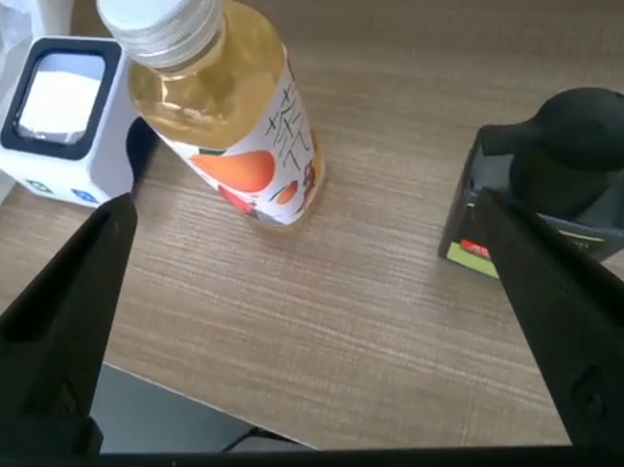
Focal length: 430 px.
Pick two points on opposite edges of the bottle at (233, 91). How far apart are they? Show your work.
Real span ≈ 6.5 cm
Opposite edges: (150, 124), (290, 70)
Span in pixels = √((290 - 150)² + (124 - 70)²) = 150 px
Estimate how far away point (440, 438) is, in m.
0.231
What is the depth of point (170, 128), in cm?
18.0
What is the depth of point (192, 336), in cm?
28.9
